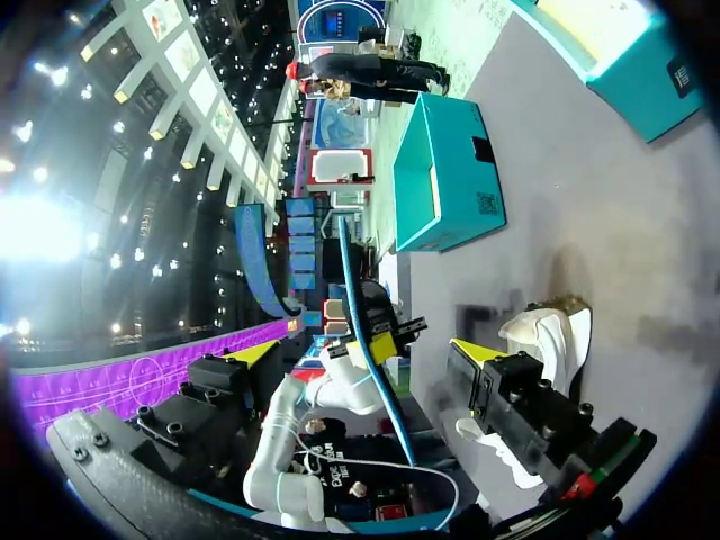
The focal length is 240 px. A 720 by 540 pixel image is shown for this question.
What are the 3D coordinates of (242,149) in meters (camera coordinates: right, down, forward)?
(-4.347, -3.887, 7.013)

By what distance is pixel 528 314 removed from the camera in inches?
8.86

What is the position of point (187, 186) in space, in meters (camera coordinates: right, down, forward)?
(-5.077, -2.075, 5.198)

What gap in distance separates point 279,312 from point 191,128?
269.94 inches

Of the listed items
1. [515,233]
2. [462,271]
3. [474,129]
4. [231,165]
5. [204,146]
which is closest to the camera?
[515,233]

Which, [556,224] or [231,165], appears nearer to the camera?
[556,224]

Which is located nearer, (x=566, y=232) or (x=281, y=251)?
(x=566, y=232)

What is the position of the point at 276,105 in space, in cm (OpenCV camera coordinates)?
(-358.6, -618.4, 768.7)

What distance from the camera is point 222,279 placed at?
7.06 meters

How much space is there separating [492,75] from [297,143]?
374.55 inches

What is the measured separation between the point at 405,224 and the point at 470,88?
1.510 feet

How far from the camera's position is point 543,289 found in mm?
286

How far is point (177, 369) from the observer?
4.66m

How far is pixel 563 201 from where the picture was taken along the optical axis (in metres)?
0.24

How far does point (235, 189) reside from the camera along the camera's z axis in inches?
274.44

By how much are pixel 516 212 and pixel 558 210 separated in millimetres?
104

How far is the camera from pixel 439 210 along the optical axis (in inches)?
14.89

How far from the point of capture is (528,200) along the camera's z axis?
31.9cm

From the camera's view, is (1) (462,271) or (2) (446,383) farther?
(2) (446,383)

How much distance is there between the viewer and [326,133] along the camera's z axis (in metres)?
7.62

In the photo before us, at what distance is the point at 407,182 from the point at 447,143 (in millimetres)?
374

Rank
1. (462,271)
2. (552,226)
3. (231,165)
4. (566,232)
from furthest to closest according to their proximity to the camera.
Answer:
(231,165), (462,271), (552,226), (566,232)

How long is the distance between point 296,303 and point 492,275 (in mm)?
8278
